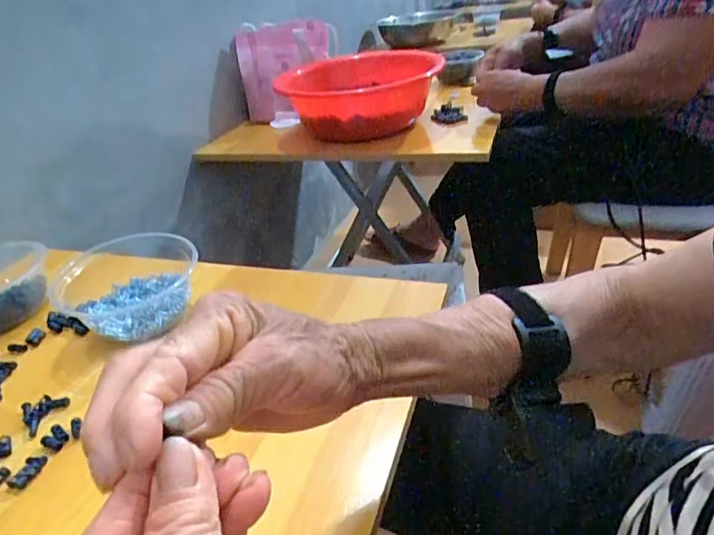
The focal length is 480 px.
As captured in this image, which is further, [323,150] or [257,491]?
[323,150]

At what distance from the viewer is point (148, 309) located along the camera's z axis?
487 mm

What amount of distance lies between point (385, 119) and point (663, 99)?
44.4 cm

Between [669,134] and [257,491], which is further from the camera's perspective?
[669,134]

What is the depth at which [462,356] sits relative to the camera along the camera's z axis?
281 mm

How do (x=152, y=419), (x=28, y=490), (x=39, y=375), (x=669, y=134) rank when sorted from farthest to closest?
(x=669, y=134)
(x=39, y=375)
(x=28, y=490)
(x=152, y=419)

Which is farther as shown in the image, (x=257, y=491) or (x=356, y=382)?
(x=356, y=382)

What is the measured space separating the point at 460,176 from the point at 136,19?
85.1 cm

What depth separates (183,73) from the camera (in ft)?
3.25

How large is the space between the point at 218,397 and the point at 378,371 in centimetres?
9.4

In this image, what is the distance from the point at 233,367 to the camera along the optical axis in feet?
0.67

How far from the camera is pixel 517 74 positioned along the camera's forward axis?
0.91 meters

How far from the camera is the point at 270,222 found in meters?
1.48

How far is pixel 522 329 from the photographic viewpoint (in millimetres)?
301

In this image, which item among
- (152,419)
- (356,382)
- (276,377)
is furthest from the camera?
(356,382)

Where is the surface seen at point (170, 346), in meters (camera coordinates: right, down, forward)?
(-0.074, 0.032, 0.192)

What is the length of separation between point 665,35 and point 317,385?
72.5cm

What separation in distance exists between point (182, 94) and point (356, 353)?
0.98 m

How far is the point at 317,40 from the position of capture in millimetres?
1071

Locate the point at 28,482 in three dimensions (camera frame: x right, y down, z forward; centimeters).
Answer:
(-24.3, 15.9, 35.6)

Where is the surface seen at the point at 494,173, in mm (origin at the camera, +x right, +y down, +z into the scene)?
(269, -184, 943)

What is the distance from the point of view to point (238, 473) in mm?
179

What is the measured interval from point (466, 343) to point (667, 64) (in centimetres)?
64.9
